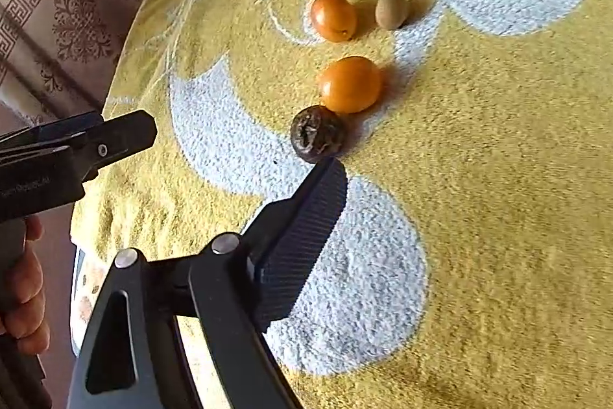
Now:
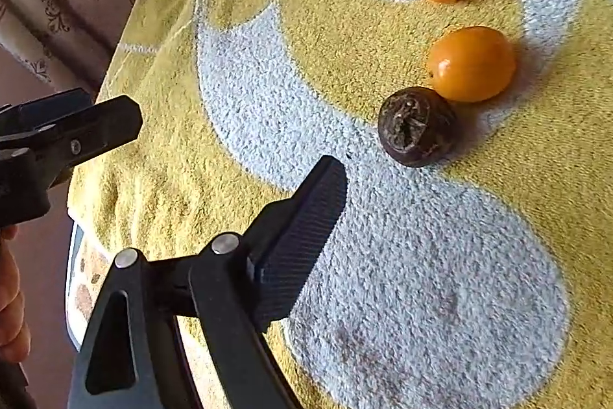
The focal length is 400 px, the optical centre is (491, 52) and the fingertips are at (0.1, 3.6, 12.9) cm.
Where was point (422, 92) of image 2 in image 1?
[317, 108]
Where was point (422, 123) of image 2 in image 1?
[314, 128]
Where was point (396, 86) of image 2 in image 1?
[305, 107]
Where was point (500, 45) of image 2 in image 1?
[368, 69]
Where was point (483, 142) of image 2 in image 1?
[363, 142]
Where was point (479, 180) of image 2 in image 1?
[360, 170]
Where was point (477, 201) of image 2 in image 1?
[358, 186]
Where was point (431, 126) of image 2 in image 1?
[321, 131]
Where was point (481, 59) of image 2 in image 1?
[354, 80]
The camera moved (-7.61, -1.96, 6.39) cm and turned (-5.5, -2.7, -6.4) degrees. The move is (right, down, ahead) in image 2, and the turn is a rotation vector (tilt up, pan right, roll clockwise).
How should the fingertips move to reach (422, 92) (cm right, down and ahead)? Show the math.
Same point in image 1: (317, 108)
Lens distortion: too large to triangulate
Depth: about 20.1 cm
Right of the camera = (x - centre x) * depth / focal length = (422 - 491) * 20.1 / 400 = -3.5 cm
Down from the camera = (y - centre y) * depth / focal length = (92 - 52) * 20.1 / 400 = 2.0 cm
From the fingertips = (right, down, depth) - fingertips = (-3.5, 2.0, 20.1) - (0.1, 3.6, 12.9) = (-3.6, -1.6, 7.2) cm
Would the fingertips close on that exact spot? no
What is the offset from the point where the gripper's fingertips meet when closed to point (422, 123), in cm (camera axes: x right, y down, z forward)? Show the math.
Same point in image 1: (314, 128)
Lens distortion: too large to triangulate
Depth: about 18.9 cm
Right of the camera = (x - centre x) * depth / focal length = (422 - 491) * 18.9 / 400 = -3.3 cm
Down from the camera = (y - centre y) * depth / focal length = (123 - 52) * 18.9 / 400 = 3.4 cm
From the fingertips = (right, down, depth) - fingertips = (-3.3, 3.4, 18.9) - (0.1, 3.6, 12.9) = (-3.4, -0.2, 6.0) cm
Would the fingertips close on that exact spot? no
